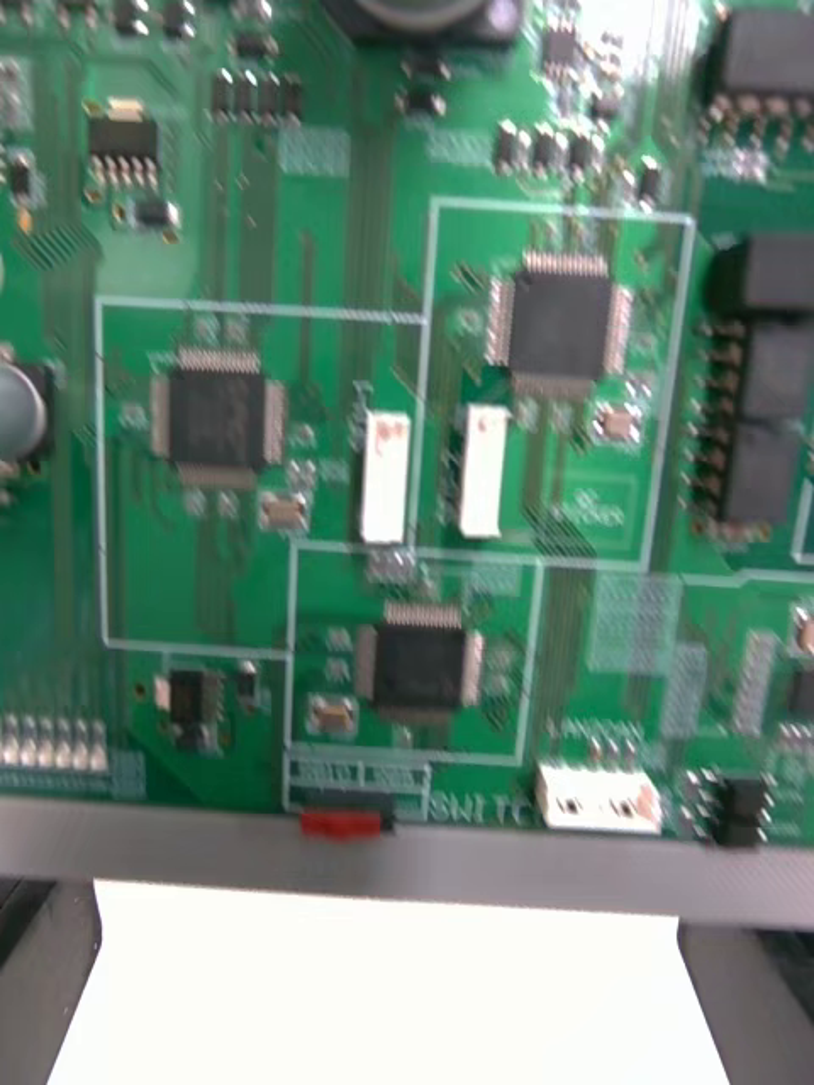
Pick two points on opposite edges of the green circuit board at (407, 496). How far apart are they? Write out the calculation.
Physical size: about 7.9 cm
Opposite edges: (407, 39), (407, 821)
Size in the image = 821 - 39 = 782 px
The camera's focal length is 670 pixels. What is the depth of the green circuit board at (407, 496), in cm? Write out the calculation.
Distance = focal length * physical size / size in the image = 670 * 7.9 / 782 = 6.8 cm
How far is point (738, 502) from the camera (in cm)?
6.5
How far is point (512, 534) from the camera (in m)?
0.069
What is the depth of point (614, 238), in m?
0.063
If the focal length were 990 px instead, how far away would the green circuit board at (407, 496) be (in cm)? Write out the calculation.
Distance = focal length * physical size / size in the image = 990 * 7.9 / 782 = 10.0 cm
